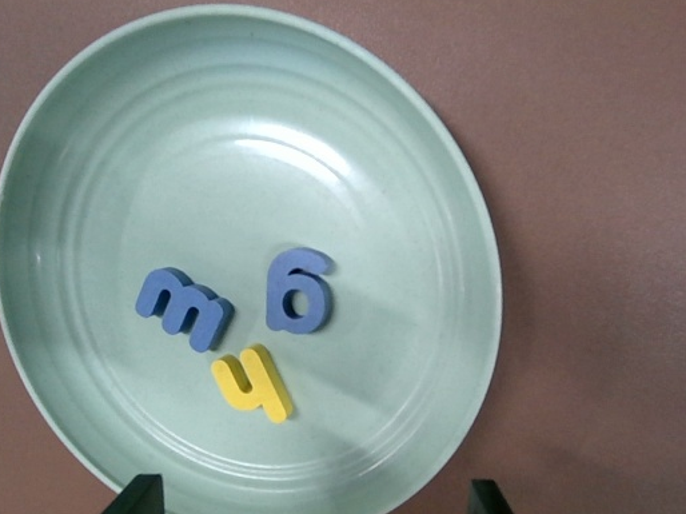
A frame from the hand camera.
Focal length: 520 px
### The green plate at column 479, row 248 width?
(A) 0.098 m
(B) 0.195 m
B

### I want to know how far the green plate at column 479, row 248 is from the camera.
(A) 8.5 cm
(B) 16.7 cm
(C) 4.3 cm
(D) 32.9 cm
B

